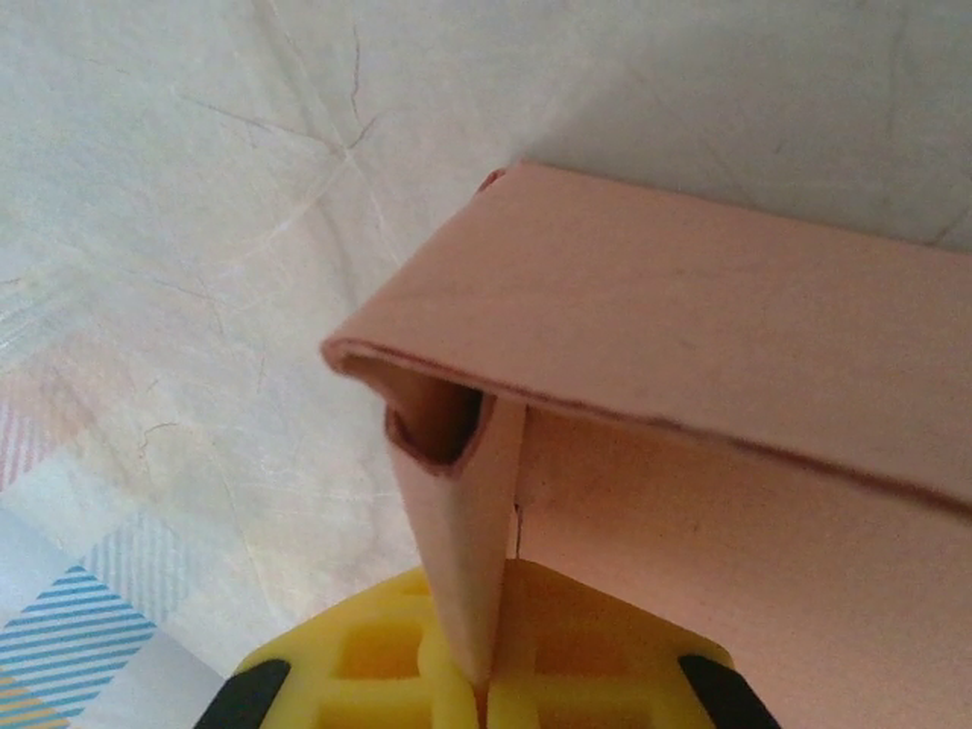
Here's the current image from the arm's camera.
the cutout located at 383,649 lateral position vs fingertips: Left by 12 millimetres.
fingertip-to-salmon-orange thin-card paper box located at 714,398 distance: 62 millimetres.
